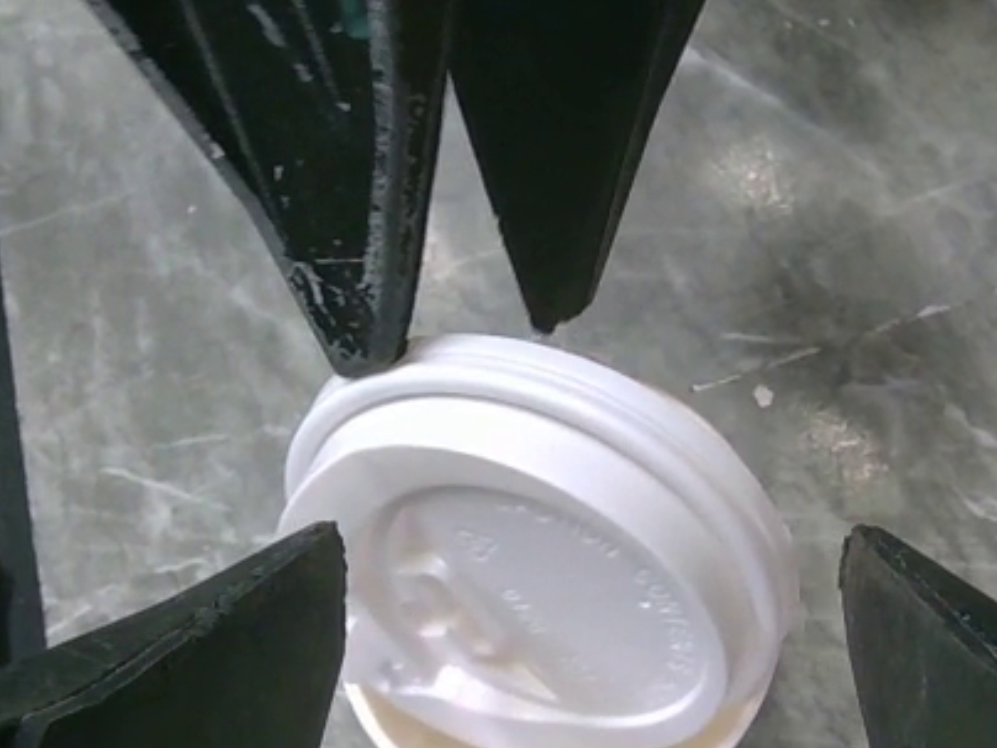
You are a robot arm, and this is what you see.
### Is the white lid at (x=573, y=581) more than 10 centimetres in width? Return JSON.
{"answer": false}

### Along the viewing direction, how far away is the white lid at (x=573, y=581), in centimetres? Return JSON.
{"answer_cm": 15.0}

